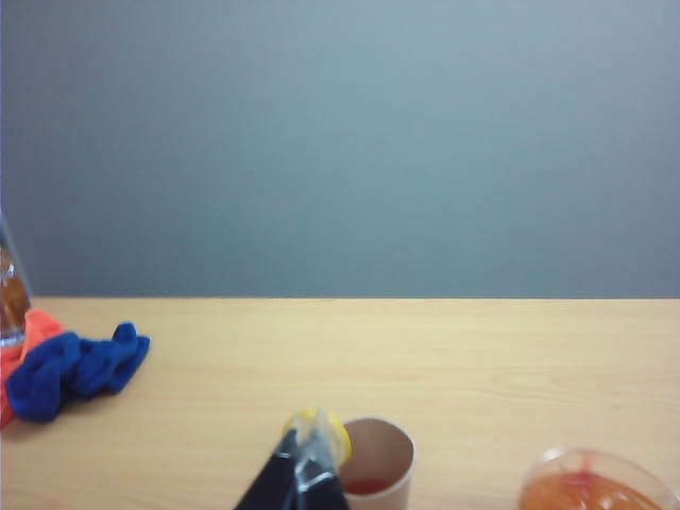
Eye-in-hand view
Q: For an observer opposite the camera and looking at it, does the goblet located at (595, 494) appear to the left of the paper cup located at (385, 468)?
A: yes
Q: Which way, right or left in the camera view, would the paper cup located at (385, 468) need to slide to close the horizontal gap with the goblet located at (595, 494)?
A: right
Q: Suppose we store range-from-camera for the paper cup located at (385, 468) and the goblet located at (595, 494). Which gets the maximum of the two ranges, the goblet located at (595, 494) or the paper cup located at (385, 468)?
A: the paper cup
